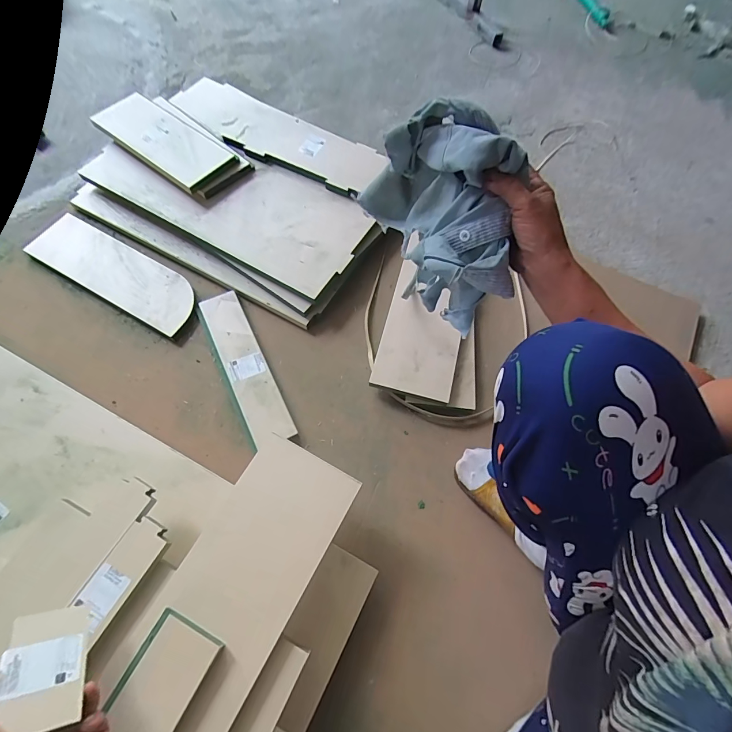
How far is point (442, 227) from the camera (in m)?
0.378
